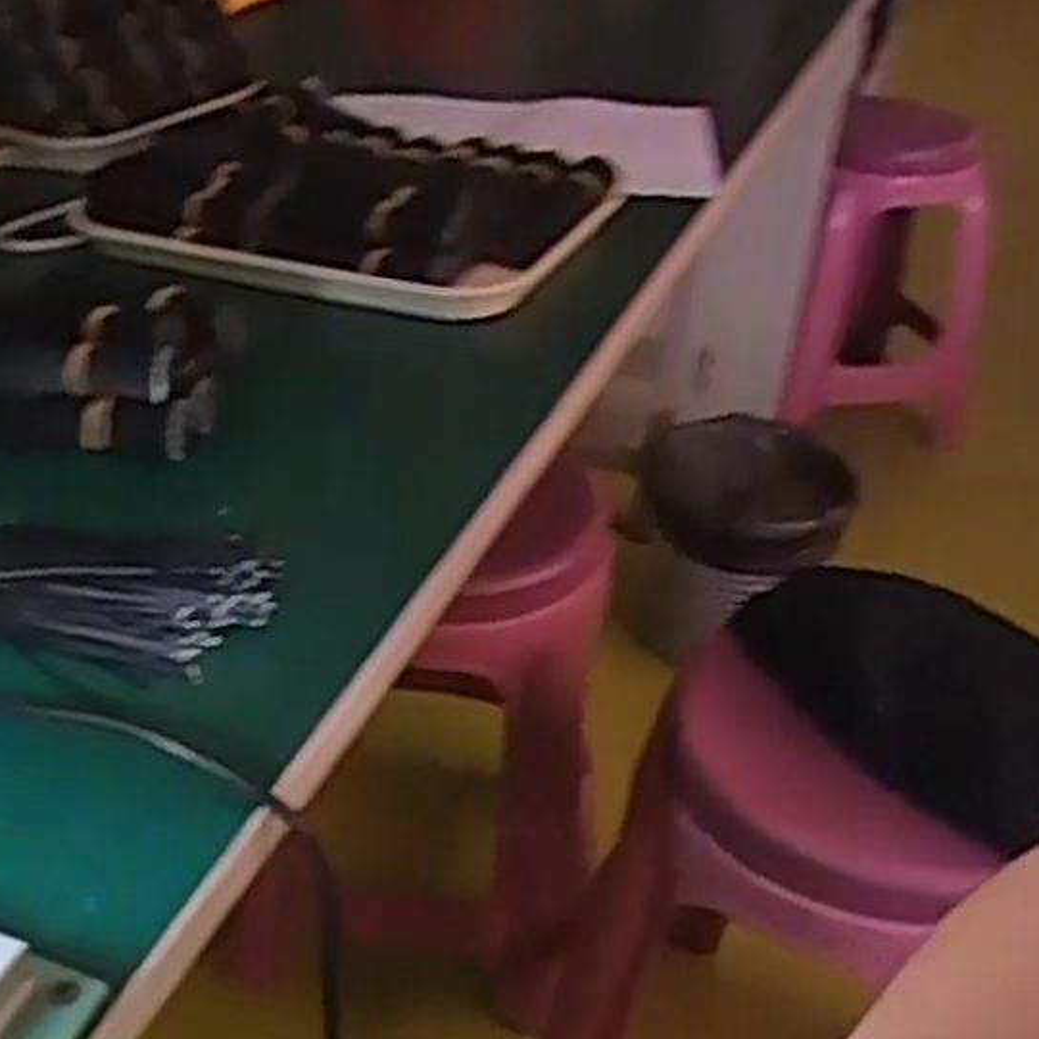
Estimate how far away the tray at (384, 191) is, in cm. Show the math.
Opposite edges: (111, 160), (573, 255)
True size ≈ 29.0 cm
Size in pixels = √((573 − 111)² + (255 − 160)²) = 472 px
Focal length ≈ 1370 px
Depth = focal length × true size ÷ size in pixels = 1370 × 29.0 ÷ 472 = 84.2 cm
